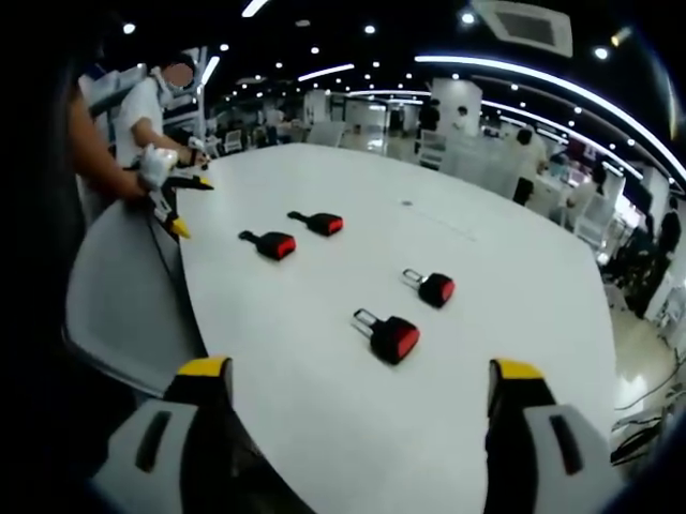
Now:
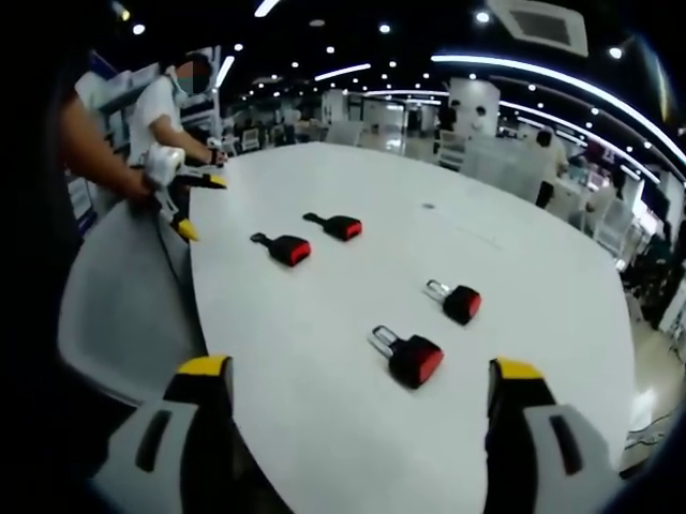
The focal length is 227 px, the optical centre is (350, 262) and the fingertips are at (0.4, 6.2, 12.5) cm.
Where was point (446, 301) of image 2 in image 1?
[421, 287]
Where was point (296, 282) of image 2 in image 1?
[283, 275]
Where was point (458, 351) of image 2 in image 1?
[433, 331]
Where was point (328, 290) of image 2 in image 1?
[313, 281]
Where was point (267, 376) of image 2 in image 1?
[260, 362]
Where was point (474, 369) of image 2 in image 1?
[451, 348]
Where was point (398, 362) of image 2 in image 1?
[378, 340]
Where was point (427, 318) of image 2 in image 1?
[403, 302]
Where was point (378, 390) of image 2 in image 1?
[361, 368]
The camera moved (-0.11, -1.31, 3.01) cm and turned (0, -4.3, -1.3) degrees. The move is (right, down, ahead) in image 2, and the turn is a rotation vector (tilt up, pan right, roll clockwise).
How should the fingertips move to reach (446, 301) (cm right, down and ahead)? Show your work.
Same point in image 1: (421, 287)
Lens distortion: too large to triangulate
Estimated depth ≈ 29.3 cm
Right of the camera ≈ 13.4 cm
Down from the camera ≈ 5.4 cm
Offset = (right, down, depth) - fingertips = (13.4, 5.4, 29.3) - (0.4, 6.2, 12.5) = (13.0, -0.8, 16.8) cm
Between the fingers? no
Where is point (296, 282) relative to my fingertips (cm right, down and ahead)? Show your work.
Same point in image 1: (283, 275)
Lens distortion: small
Corrected for the turn = (283, 275) rotated by (0, 4.3, 1.3) degrees = (301, 273)
Disparity in y = 273 - 282 = -9 px, too small to triangulate
Estimated depth ≈ 34.5 cm
Right of the camera = (x - centre x) × depth / focal length = (296 - 350) × 34.5 / 227 = -8.2 cm
Down from the camera = (y - centre y) × depth / focal length = (282 - 262) × 34.5 / 227 = 3.0 cm
Offset = (right, down, depth) - fingertips = (-8.2, 3.0, 34.5) - (0.4, 6.2, 12.5) = (-8.6, -3.2, 22.0) cm
Between the fingers? no
